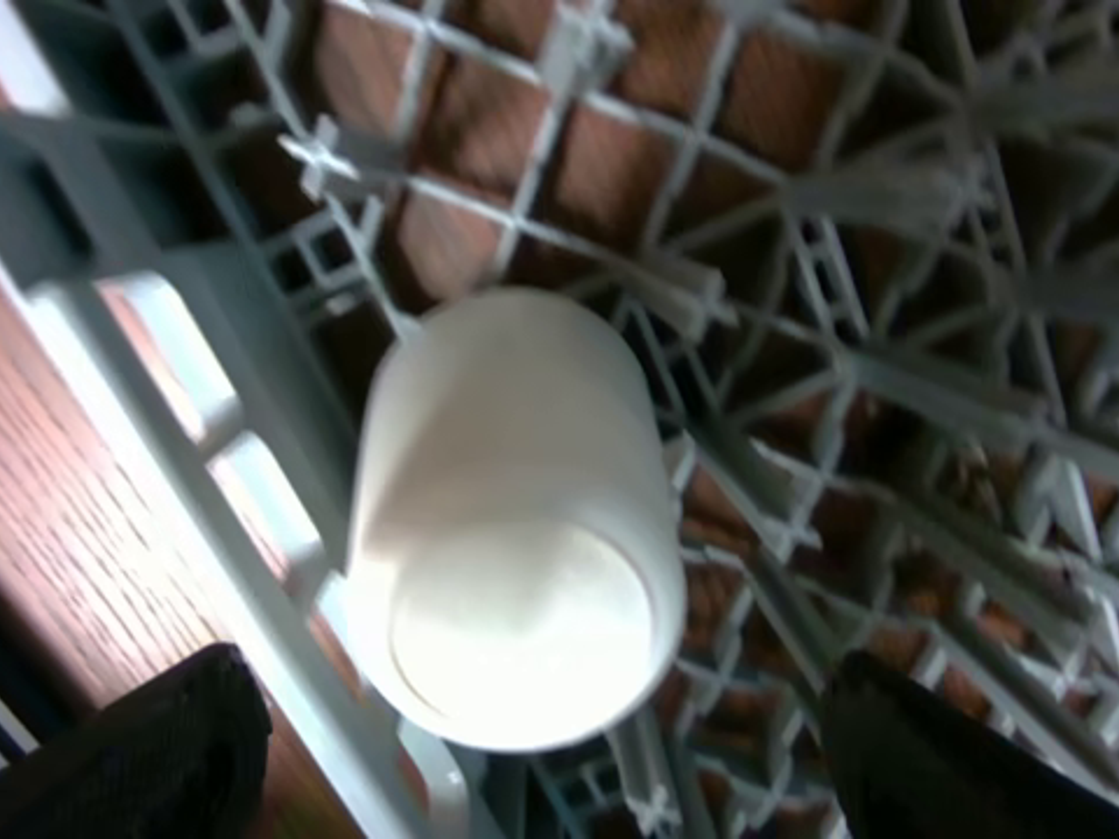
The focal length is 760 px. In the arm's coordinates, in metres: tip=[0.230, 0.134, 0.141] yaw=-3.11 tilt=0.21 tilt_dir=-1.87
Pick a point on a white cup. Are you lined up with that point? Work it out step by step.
White cup: at (516, 574)
Where the gripper would land: (522, 585)
Offset right in the picture ≈ -0.001 m
Offset up in the picture ≈ 0.001 m
Picture right, in the arm's axes = (cos(yaw), sin(yaw)) = (cos(-3.11), sin(-3.11)) = (-1.000, -0.032)
Picture up, in the arm's axes = (-sin(yaw), cos(yaw)) = (0.032, -1.000)
Move = offset right * picture right + offset up * picture up = -0.001 * (-1.000, -0.032) + 0.001 * (0.032, -1.000) = (0.001, -0.001) m
Goal = tip + move = (0.230, 0.134) + (0.001, -0.001) = (0.231, 0.133) m
Length of the move = sqrt(0.001^2 + (-0.001)^2) = 0.001 m
Lined up (within 0.02 m)? 0.001 < 0.02, so yes
